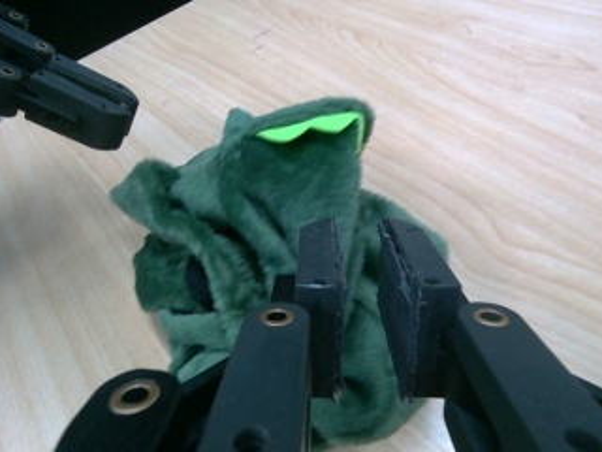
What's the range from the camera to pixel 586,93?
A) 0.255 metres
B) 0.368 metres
A) 0.255 metres
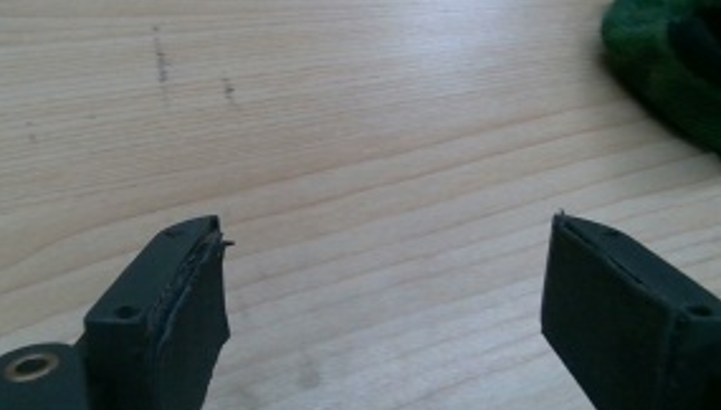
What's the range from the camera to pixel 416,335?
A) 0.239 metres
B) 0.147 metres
B) 0.147 metres
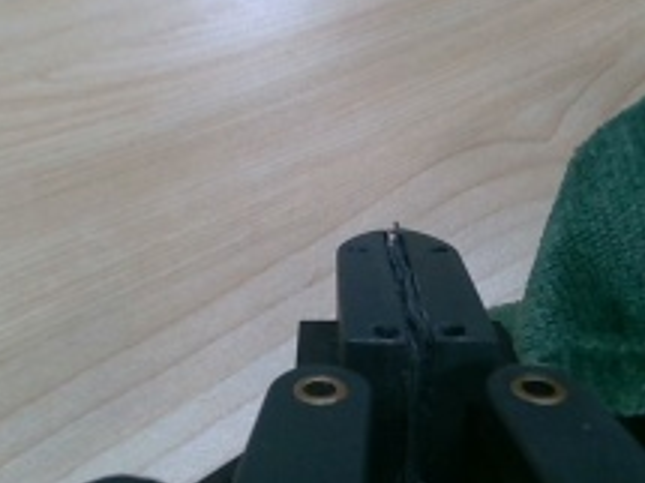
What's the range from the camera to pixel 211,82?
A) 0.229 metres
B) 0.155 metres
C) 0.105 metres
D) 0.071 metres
A) 0.229 metres
